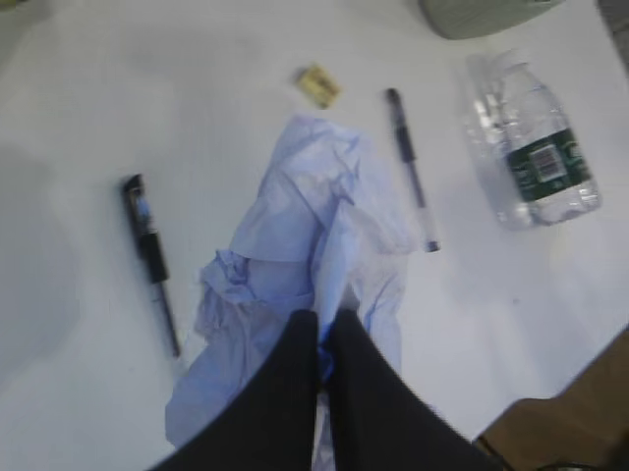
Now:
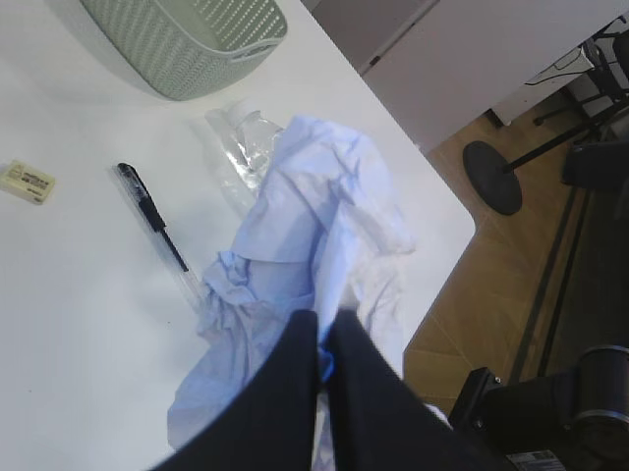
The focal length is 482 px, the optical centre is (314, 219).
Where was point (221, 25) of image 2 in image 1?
out of view
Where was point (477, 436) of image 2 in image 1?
out of view
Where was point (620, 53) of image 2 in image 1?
out of view
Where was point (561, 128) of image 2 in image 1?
out of view
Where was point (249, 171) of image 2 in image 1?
[492, 125]
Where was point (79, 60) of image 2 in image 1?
out of view
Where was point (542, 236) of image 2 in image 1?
out of view
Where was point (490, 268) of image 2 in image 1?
out of view
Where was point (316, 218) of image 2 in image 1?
moved
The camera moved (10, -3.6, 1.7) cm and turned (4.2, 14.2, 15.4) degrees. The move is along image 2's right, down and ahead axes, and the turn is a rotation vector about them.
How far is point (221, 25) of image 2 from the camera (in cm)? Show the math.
Same point in image 1: out of view, so can't triangulate
Depth ≈ 56.6 cm
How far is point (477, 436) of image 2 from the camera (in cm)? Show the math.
Same point in image 1: out of view, so can't triangulate
Depth ≈ 50.1 cm
